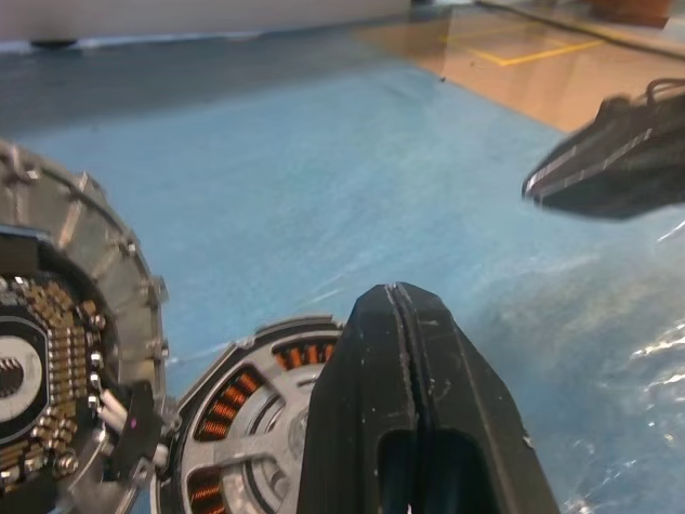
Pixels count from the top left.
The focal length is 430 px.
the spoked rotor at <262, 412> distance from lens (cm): 12.9
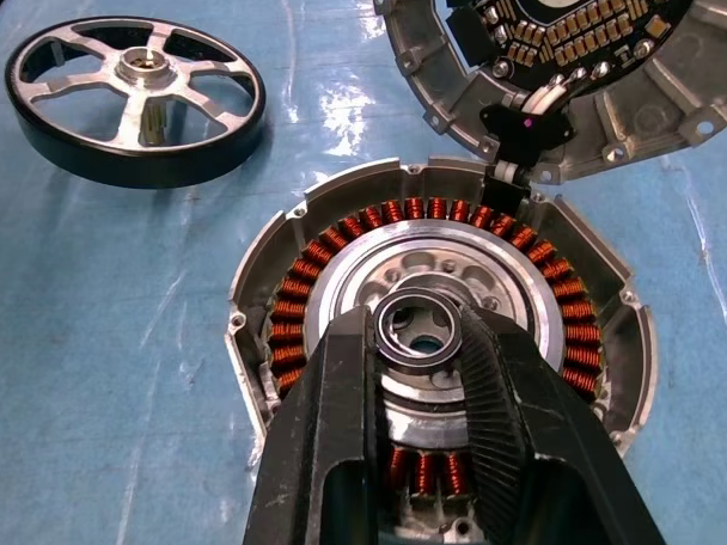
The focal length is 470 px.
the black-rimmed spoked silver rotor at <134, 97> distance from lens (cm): 15.7
